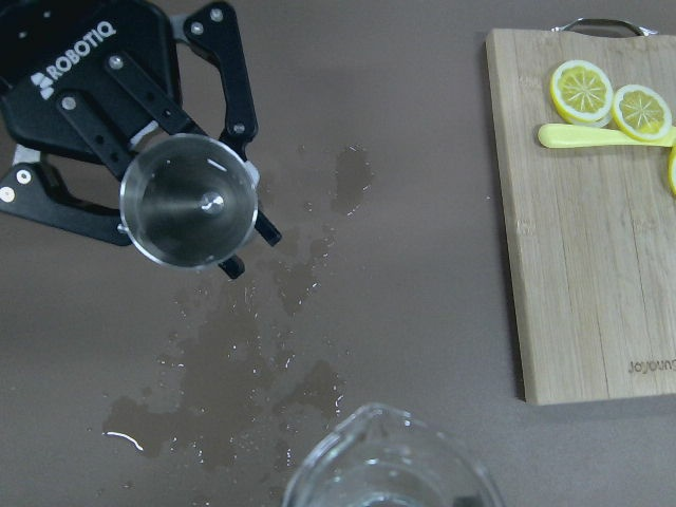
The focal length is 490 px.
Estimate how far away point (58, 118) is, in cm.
20.6
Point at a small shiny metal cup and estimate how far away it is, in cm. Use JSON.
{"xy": [191, 202], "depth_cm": 18.2}
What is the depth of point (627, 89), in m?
0.44
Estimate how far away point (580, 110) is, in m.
0.43
